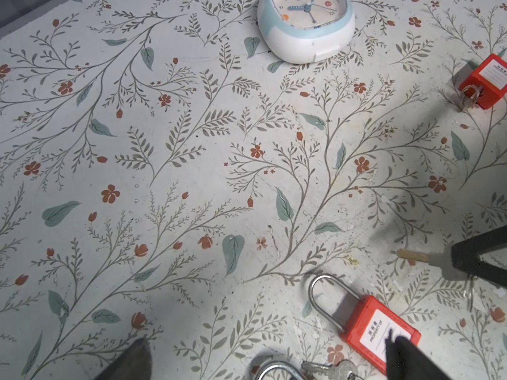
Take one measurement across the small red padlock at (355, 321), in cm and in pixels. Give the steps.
Actual span ≈ 3.9 cm
Edges: (342, 339), (375, 298)
Span in the image = sqrt((375 - 342)^2 + (339 - 298)^2) = 53 px
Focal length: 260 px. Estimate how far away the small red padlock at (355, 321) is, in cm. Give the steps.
Distance = focal length * actual span / span in the image = 260 * 3.9 / 53 = 19.1 cm
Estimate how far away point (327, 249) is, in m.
0.236
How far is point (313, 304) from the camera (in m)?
0.213
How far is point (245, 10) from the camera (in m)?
0.327
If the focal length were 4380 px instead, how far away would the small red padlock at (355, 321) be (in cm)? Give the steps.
Distance = focal length * actual span / span in the image = 4380 * 3.9 / 53 = 322.3 cm
